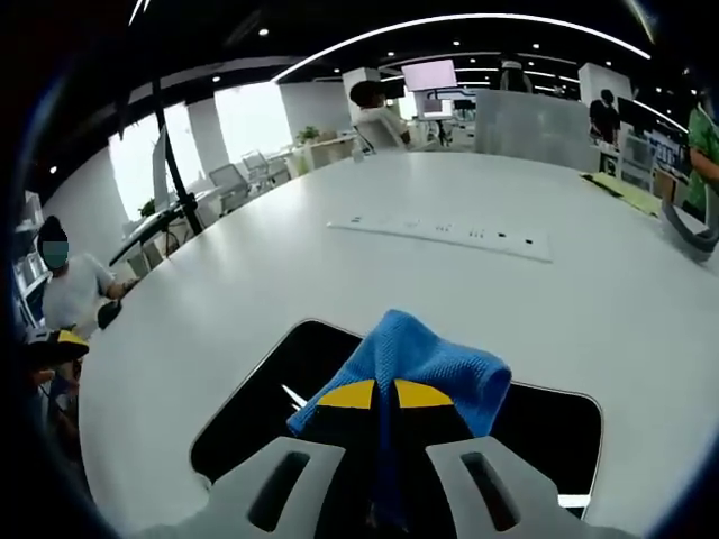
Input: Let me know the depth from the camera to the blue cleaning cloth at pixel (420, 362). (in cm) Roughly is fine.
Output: around 12 cm
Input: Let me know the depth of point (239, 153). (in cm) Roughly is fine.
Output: around 410 cm
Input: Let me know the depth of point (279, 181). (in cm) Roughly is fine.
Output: around 396 cm
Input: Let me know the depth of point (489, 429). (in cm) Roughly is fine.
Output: around 9 cm
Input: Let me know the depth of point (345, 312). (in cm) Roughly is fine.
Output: around 19 cm
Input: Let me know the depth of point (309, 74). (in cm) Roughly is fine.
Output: around 432 cm
